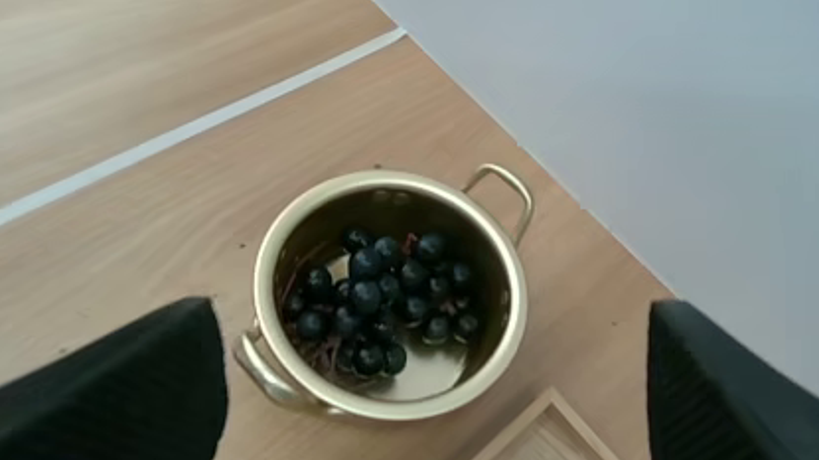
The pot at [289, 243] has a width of 0.17 metres.
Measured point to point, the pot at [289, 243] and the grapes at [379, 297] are 0.07 metres apart.
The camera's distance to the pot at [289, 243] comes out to 0.47 metres.
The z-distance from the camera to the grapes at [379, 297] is 0.47 metres.
